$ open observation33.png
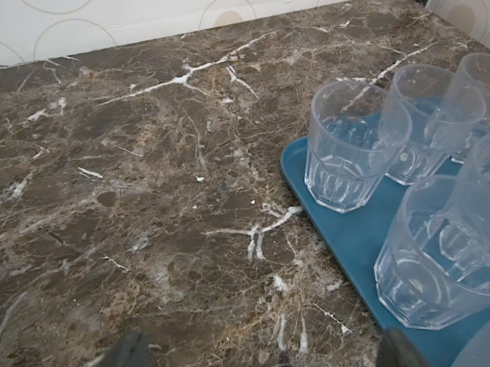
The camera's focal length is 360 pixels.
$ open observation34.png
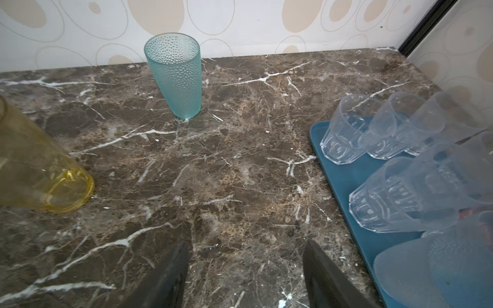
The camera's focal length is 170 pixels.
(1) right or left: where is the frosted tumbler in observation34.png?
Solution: left
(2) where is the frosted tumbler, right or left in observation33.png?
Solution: right
